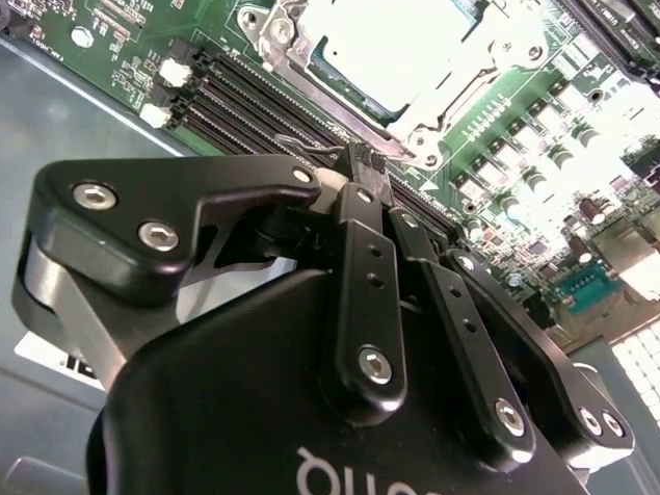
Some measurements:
- lens-to-cpu at (397, 50) distance: 6.1 inches
- lens-to-spot at pixel (45, 17) distance: 6.4 inches
- lens-to-spot at pixel (313, 359) distance: 2.9 inches
- lens-to-spot at pixel (370, 445) distance: 2.5 inches
